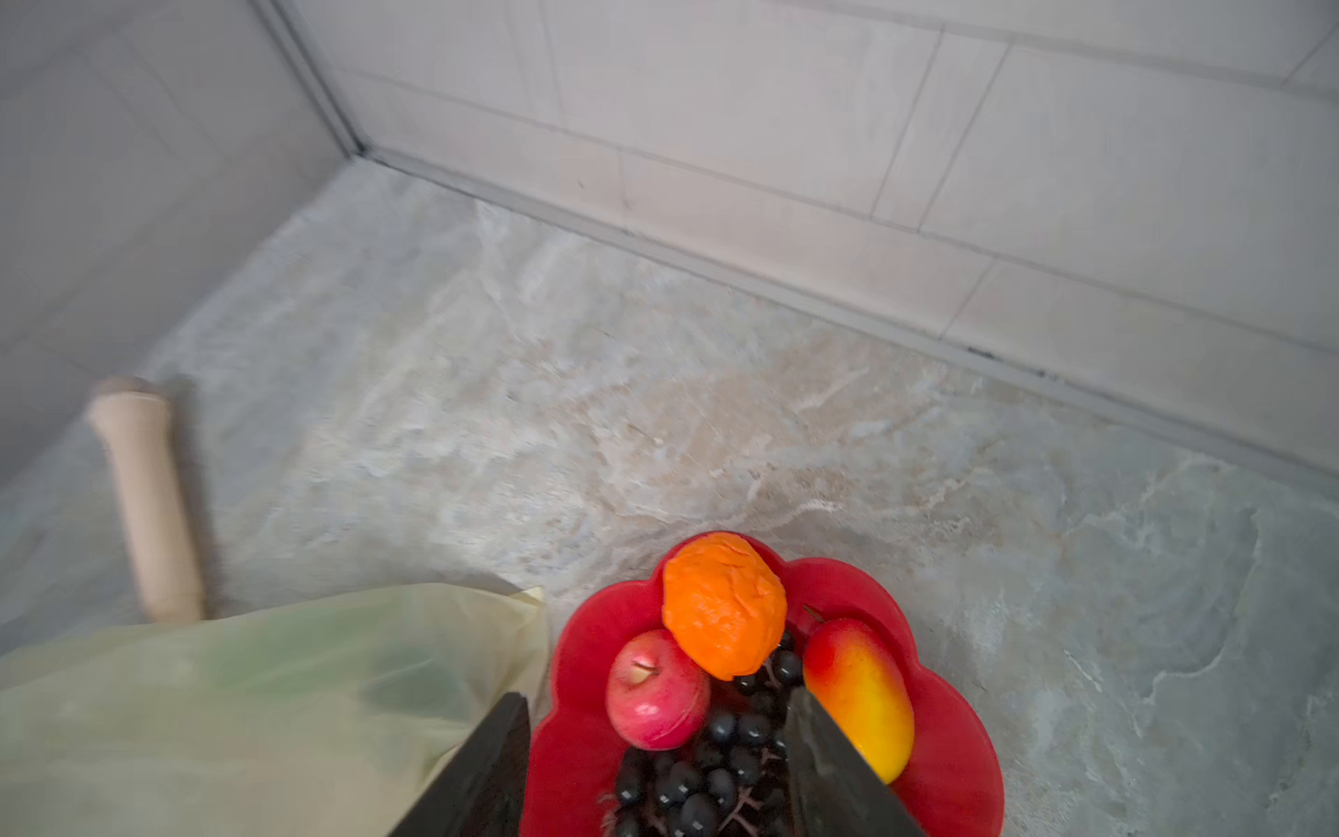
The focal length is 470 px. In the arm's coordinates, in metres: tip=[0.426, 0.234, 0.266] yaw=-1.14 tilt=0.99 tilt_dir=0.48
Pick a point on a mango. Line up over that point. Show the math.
Mango: at (853, 678)
Spot straight below the gripper: (679, 721)
Error right in the picture ≈ 0.096 m
Error up in the picture ≈ 0.020 m
Picture right, in the arm's axes = (cos(yaw), sin(yaw)) = (cos(-1.14), sin(-1.14)) = (0.418, -0.909)
Picture up, in the arm's axes = (-sin(yaw), cos(yaw)) = (0.909, 0.418)
Move = error right * picture right + error up * picture up = 0.096 * (0.418, -0.909) + 0.020 * (0.909, 0.418) = (0.058, -0.079) m
Target = tip + move = (0.426, 0.234) + (0.058, -0.079) = (0.484, 0.155) m
Length of the move = sqrt(0.058^2 + (-0.079)^2) = 0.098 m
Lined up before moving (within 0.02 m)? 0.098 >= 0.02, so no
